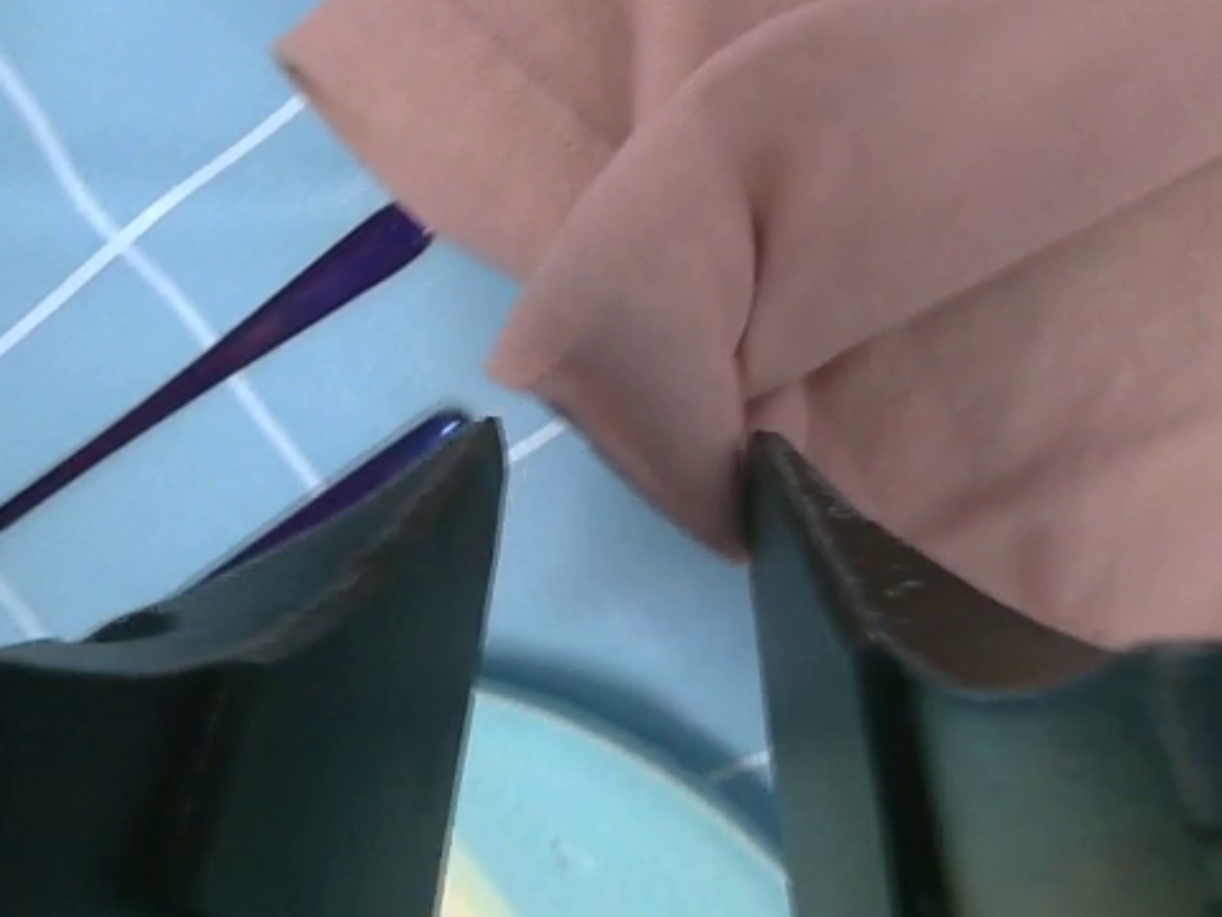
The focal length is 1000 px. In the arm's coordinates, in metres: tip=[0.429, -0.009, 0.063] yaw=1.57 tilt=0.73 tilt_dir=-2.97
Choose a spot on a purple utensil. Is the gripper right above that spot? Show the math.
Purple utensil: pixel (387, 240)
Where the gripper would land: (622, 452)
Offset right in the picture ~ -0.057 m
Offset up in the picture ~ 0.027 m
Picture right, in the arm's axes = (cos(yaw), sin(yaw)) = (cos(1.57), sin(1.57)) = (0.001, 1.000)
Picture up, in the arm's axes = (-sin(yaw), cos(yaw)) = (-1.000, 0.001)
Move = offset right * picture right + offset up * picture up = -0.057 * (0.001, 1.000) + 0.027 * (-1.000, 0.001) = (-0.027, -0.057) m
Goal = tip + move = (0.429, -0.009) + (-0.027, -0.057) = (0.402, -0.066) m
Length of the move = sqrt((-0.027)**2 + (-0.057)**2) = 0.063 m
Lined up (within 0.02 m)? 0.063 >= 0.02, so no
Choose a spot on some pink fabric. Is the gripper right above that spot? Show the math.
Pink fabric: pixel (961, 105)
Where the gripper would land: (622, 452)
Offset right in the picture ~ 0.049 m
Offset up in the picture ~ 0.052 m
Picture right, in the arm's axes = (cos(yaw), sin(yaw)) = (cos(1.57), sin(1.57)) = (0.001, 1.000)
Picture up, in the arm's axes = (-sin(yaw), cos(yaw)) = (-1.000, 0.001)
Move = offset right * picture right + offset up * picture up = 0.049 * (0.001, 1.000) + 0.052 * (-1.000, 0.001) = (-0.052, 0.049) m
Goal = tip + move = (0.429, -0.009) + (-0.052, 0.049) = (0.377, 0.040) m
Length of the move = sqrt((-0.052)**2 + 0.049**2) = 0.071 m
Lined up (within 0.02 m)? 0.071 >= 0.02, so no
